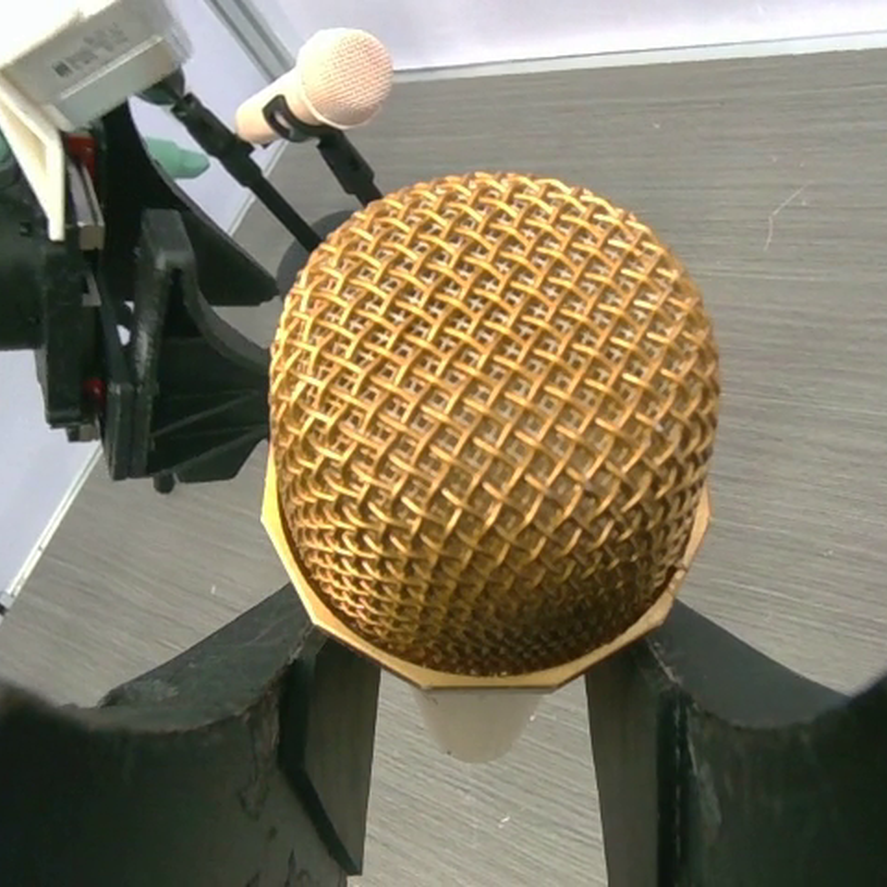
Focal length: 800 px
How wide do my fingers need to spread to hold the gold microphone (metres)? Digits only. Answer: 0.055
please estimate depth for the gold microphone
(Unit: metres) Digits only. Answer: 0.076
